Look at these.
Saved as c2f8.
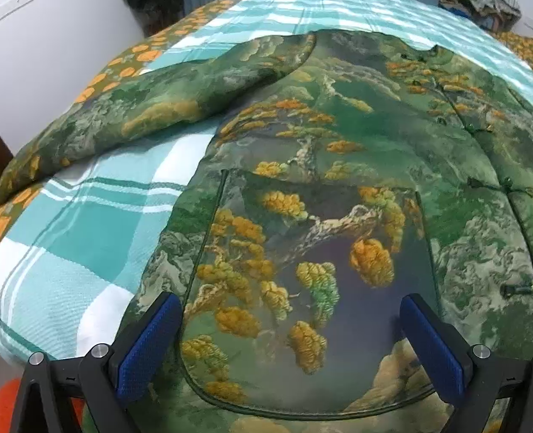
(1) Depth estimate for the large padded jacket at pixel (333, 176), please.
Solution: Approximately 174 mm.
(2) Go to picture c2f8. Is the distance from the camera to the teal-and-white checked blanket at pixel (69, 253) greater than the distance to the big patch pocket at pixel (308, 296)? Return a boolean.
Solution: True
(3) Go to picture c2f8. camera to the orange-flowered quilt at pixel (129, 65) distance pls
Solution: Approximately 377 mm.
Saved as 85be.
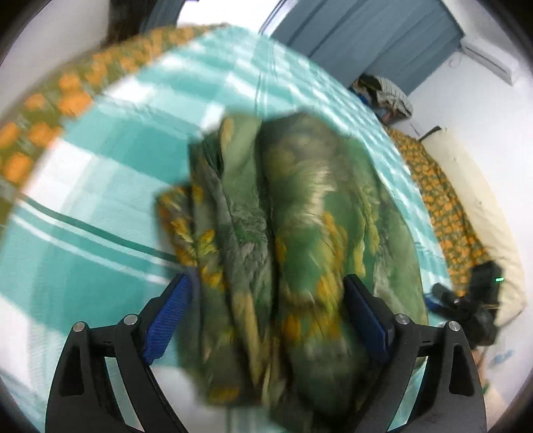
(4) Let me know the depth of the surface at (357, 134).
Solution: Approximately 631 mm.
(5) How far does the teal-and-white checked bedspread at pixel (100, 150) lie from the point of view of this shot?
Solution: Approximately 152 mm.
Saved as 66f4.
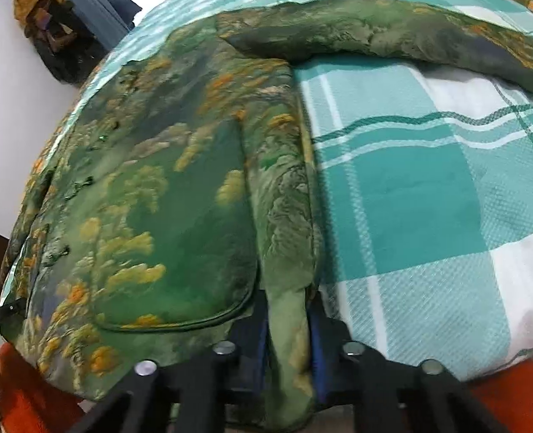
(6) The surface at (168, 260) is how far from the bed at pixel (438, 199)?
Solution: Approximately 159 mm.
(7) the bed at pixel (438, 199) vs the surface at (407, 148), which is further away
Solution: The surface at (407, 148).
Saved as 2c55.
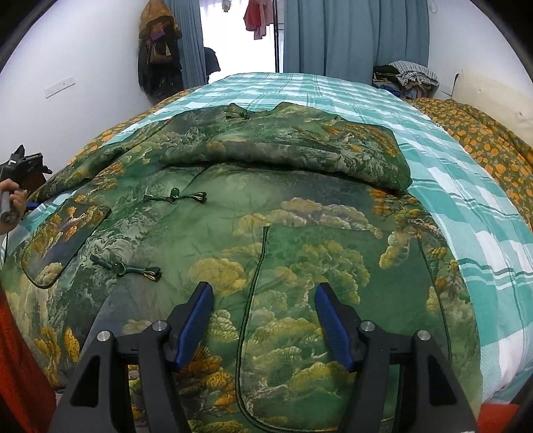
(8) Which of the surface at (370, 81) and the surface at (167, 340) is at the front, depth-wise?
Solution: The surface at (167, 340).
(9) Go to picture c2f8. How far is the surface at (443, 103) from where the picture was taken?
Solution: Approximately 249 mm.
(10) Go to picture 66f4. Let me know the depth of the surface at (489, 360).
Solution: Approximately 78 mm.
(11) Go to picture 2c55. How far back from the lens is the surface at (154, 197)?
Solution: Approximately 196 mm.
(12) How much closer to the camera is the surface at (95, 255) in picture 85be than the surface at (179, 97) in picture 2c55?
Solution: 648 mm.
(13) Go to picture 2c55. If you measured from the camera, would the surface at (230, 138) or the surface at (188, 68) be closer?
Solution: The surface at (230, 138).
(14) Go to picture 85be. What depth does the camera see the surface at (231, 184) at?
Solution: Approximately 132 mm.
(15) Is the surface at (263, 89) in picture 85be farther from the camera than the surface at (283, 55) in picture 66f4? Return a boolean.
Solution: True
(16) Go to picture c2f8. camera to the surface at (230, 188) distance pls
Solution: Approximately 172 mm.
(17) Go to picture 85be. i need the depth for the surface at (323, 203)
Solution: Approximately 115 mm.
